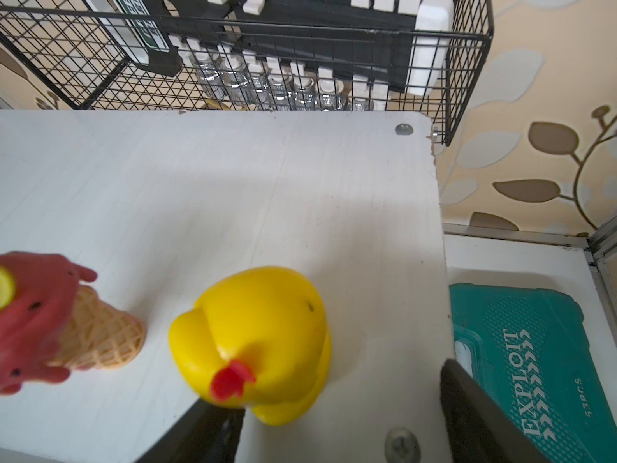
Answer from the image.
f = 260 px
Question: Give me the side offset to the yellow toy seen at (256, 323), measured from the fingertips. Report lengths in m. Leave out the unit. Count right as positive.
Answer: -0.021

